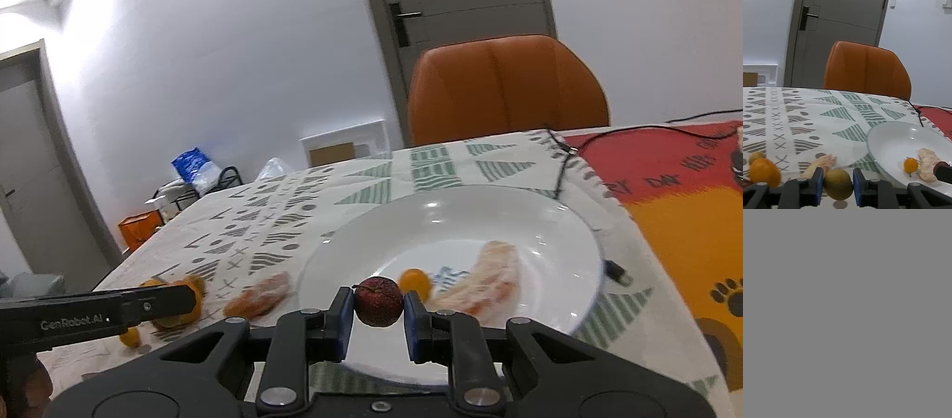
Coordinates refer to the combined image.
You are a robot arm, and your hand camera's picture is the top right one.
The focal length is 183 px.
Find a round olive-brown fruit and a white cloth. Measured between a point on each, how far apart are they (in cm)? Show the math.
Round olive-brown fruit: pixel (838, 184), depth: about 12.8 cm
White cloth: pixel (796, 122), depth: about 35.9 cm
Gap across the image: about 10.0 cm
Depth gap = 35.9 - 12.8 = 23.1 cm
Straight-line distance = sqrt(gap across the image^2 + depth gap^2) = sqrt(10.0^2 + 23.1^2) = 25.2 cm
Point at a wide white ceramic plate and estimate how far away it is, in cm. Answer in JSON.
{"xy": [892, 136], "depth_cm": 34.6}
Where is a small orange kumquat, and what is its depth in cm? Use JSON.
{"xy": [910, 165], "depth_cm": 27.6}
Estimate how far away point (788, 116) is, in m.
0.376
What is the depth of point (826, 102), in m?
0.469
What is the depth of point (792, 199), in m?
0.078
